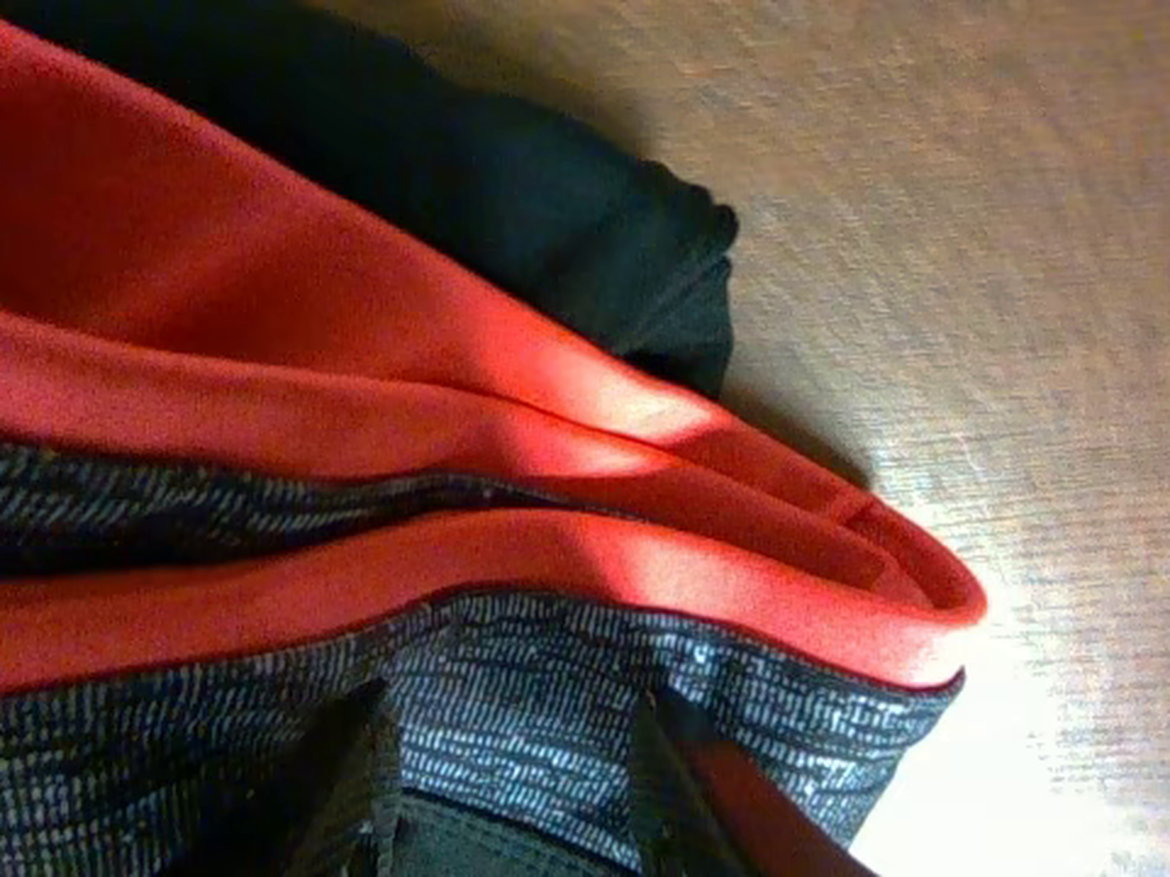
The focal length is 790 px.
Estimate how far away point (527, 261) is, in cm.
10.5
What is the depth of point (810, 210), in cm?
10.8
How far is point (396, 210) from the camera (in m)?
0.104
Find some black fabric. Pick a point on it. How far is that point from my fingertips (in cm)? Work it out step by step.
Where the fingertips would meet: at (510, 726), depth ≈ 9.5 cm
Black fabric: at (571, 220), depth ≈ 10.3 cm
Forward = object depth - fingertip depth = 10.3 - 9.5 = 0.8 cm
Right of the fingertips ≈ 0.8 cm
Down from the fingertips ≈ -6.3 cm
Total distance = √(forward² + right² + down²) = √(0.8² + 0.8² + (-6.3)²) = 6.4 cm
